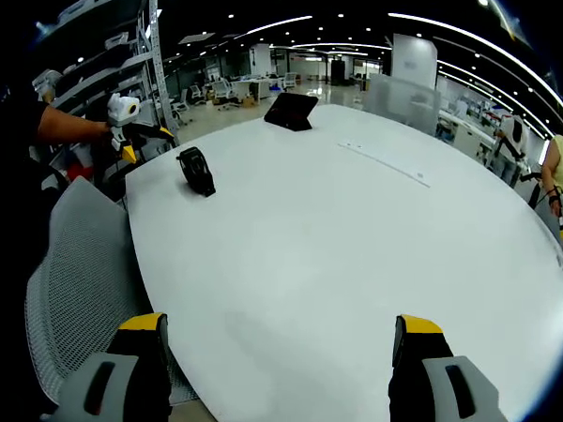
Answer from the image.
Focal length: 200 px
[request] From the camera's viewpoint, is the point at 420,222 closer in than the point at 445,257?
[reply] no
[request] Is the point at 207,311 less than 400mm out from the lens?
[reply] yes
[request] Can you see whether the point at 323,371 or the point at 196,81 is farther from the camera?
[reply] the point at 196,81
